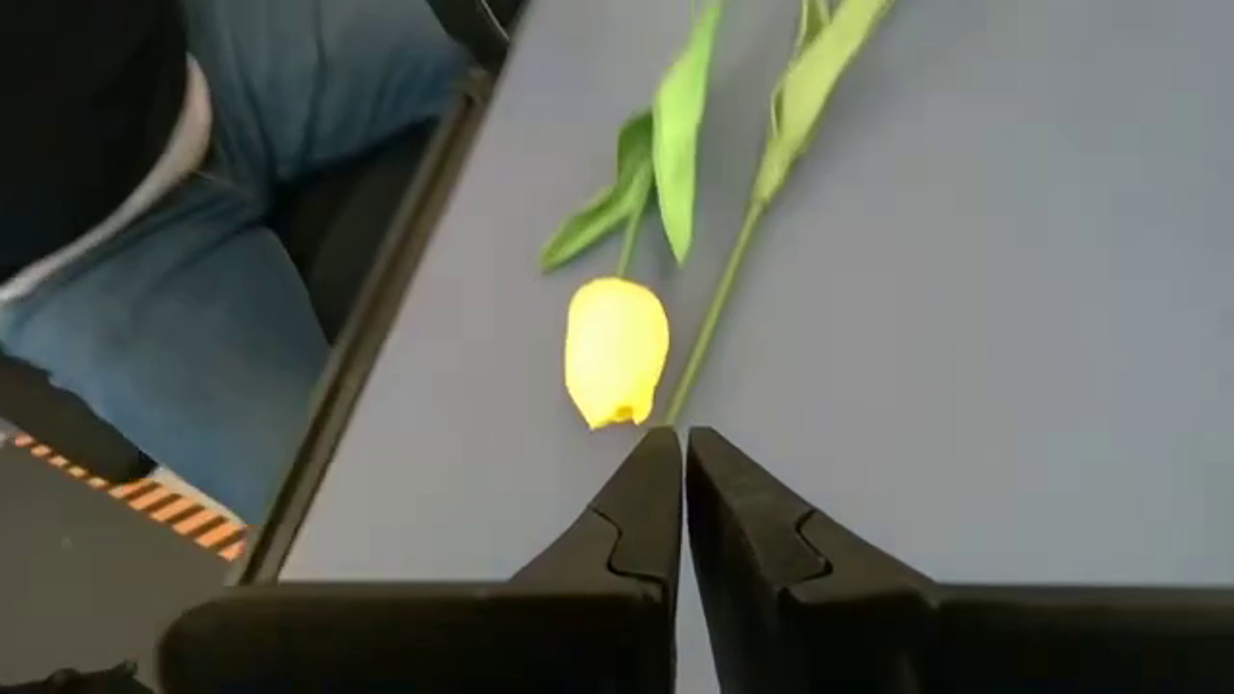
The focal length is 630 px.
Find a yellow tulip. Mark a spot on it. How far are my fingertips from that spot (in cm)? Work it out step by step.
Where the fingertips would meet: pixel (685, 456), depth ≈ 10.9 cm
Yellow tulip: pixel (617, 351), depth ≈ 18.9 cm
Forward = object depth - fingertip depth = 18.9 - 10.9 = 8.0 cm
Right of the fingertips ≈ -1.3 cm
Down from the fingertips ≈ -1.8 cm
Distance = sqrt(forward^2 + right^2 + down^2) = sqrt(8.0^2 + (-1.3)^2 + (-1.8)^2) = 8.3 cm
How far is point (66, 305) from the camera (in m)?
0.357
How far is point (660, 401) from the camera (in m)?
0.212
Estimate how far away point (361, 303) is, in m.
0.250
